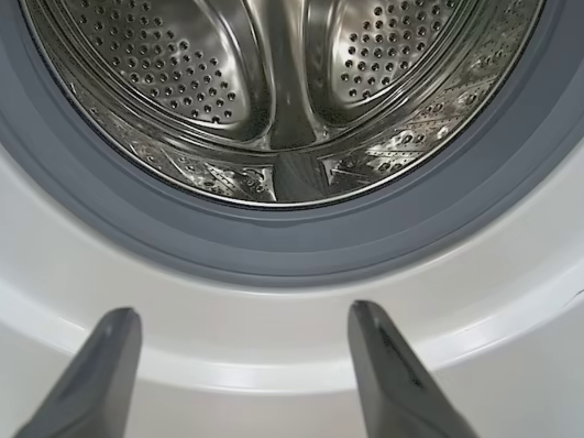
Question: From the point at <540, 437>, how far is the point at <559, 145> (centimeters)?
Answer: 25.0 centimetres

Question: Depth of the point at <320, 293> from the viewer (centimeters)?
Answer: 32.8 centimetres

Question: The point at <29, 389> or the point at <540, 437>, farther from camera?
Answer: The point at <540, 437>

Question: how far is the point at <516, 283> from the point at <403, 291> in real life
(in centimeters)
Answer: 6.8 centimetres

